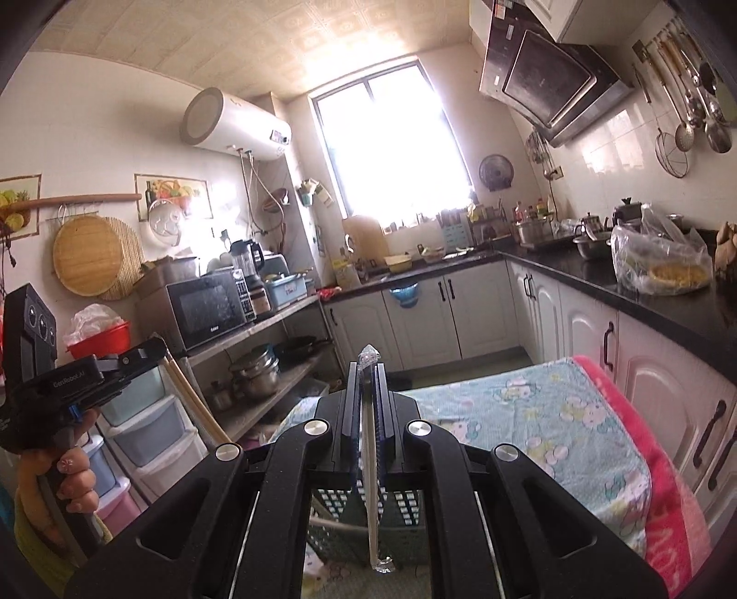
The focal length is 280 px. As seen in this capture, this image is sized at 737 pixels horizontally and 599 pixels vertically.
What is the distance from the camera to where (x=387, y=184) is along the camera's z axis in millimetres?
2296

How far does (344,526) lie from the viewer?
227mm

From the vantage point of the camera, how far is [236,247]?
1.38 m

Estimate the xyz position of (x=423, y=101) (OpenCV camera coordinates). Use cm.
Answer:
(51.5, -180.9, 203.6)

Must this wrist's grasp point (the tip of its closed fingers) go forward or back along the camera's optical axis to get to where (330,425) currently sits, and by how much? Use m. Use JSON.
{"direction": "back", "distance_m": 0.049}

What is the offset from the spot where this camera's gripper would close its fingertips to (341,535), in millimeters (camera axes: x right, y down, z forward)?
(-29, 220, 105)

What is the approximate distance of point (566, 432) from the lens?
35.5 centimetres

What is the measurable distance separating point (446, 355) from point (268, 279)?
125.4 centimetres

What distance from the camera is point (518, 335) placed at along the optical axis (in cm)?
165.7

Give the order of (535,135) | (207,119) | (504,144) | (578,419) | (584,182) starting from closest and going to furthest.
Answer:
(578,419)
(584,182)
(207,119)
(535,135)
(504,144)

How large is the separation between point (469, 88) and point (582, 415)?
8.394 feet

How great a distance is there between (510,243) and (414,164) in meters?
1.04

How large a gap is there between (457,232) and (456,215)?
142 mm

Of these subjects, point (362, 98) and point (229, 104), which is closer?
point (229, 104)

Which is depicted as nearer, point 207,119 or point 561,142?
point 561,142

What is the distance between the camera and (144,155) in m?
1.07

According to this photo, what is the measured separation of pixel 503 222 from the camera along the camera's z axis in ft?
6.28

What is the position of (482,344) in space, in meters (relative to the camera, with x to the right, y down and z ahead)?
(0.763, 0.275, 1.743)

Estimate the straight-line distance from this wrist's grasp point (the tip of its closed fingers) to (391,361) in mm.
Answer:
1853

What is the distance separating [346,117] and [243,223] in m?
1.43

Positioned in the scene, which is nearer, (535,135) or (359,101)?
(535,135)

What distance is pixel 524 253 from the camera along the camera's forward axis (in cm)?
124.1

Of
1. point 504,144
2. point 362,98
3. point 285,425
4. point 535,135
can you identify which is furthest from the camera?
point 362,98

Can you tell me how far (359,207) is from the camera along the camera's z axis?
7.882 ft

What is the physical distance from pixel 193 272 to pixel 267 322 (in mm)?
464

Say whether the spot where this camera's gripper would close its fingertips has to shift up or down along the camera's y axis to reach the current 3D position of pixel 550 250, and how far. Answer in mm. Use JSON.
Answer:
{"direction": "up", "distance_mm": 275}

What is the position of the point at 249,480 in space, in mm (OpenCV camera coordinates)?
(-32, 49, 63)
